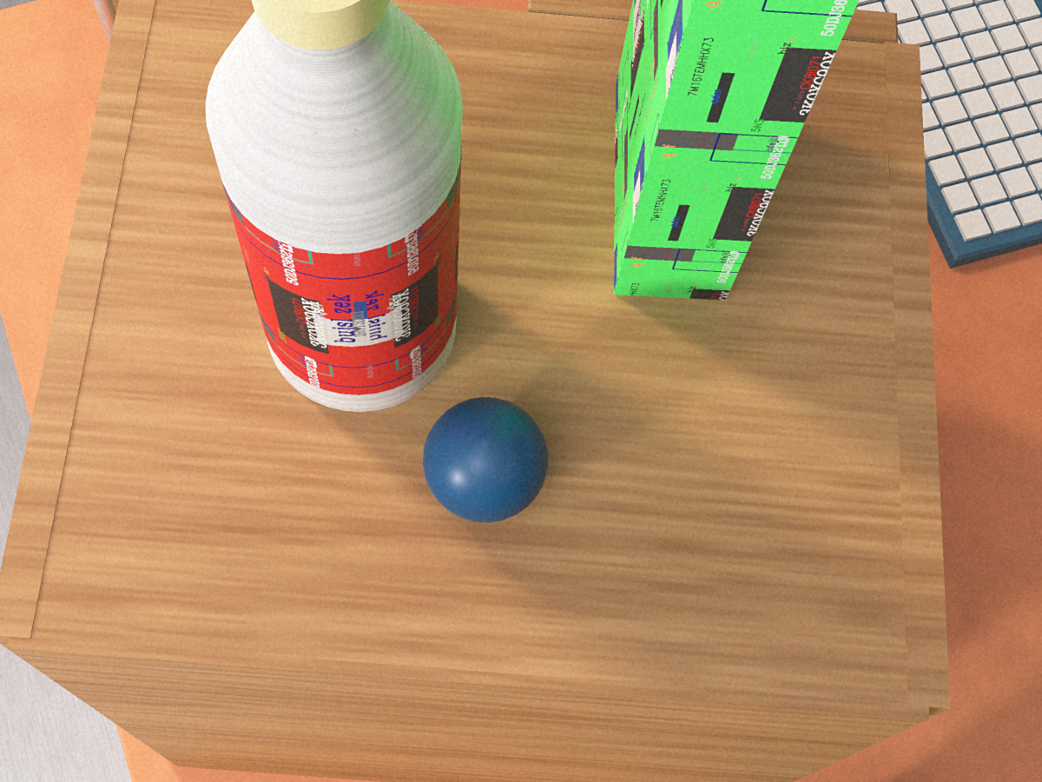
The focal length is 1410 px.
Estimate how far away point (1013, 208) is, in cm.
83.1
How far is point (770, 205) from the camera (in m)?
0.495
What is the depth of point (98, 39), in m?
0.855
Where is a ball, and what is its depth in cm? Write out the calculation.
Location: (485, 460)
Opposite edges: (485, 397), (485, 522)
Size in the image = 522 - 397 = 125 px
Physical size ≈ 3.8 cm
Distance from the camera = focal length · physical size / size in the image = 1410 · 3.8 / 125 = 42.9 cm
